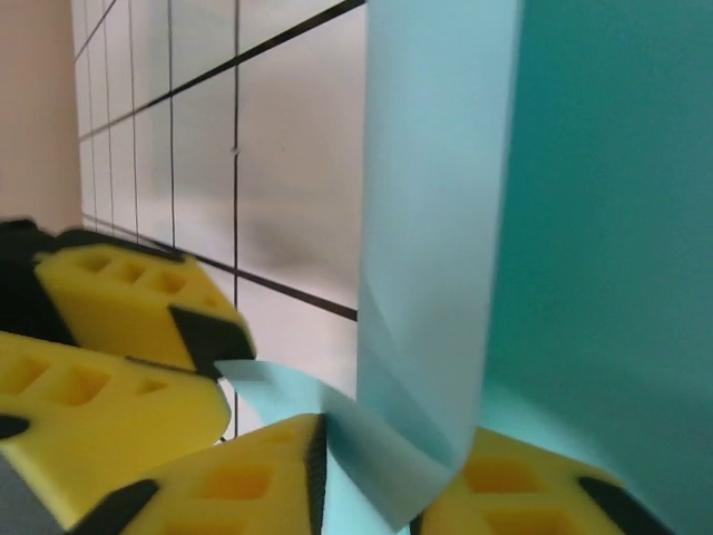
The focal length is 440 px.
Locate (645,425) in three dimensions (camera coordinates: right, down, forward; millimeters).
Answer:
(55, 29, 82)

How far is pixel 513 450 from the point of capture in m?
0.070

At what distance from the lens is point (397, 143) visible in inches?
4.78

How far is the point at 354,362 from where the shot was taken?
150 millimetres

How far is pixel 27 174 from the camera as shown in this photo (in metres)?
0.588

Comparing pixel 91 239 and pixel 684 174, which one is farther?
pixel 91 239

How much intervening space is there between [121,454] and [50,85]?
0.680 metres

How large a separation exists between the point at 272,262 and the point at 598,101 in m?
0.138

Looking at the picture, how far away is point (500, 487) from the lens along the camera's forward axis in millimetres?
69

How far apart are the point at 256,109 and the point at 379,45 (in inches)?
3.19

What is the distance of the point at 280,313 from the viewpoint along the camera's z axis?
18.8 centimetres

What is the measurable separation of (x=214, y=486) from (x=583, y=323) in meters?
0.076

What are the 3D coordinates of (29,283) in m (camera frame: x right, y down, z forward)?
(-0.091, 0.003, 0.122)

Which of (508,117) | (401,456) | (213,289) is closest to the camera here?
(401,456)

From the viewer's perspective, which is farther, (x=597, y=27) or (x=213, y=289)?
(x=213, y=289)

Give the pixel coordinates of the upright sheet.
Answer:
(435, 223)

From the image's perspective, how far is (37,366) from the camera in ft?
0.316

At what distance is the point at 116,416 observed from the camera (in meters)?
0.087
